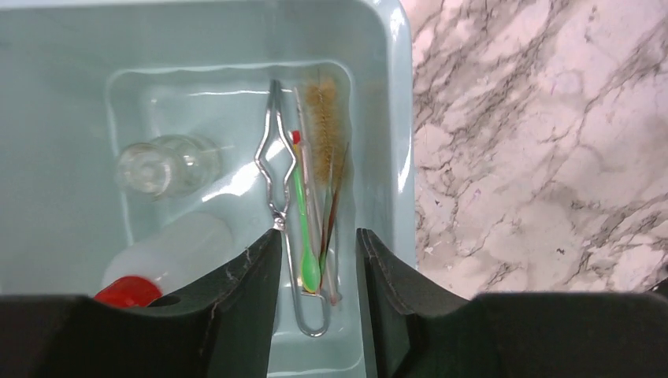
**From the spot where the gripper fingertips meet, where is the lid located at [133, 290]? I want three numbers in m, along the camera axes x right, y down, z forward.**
(-0.104, 0.035, 0.036)

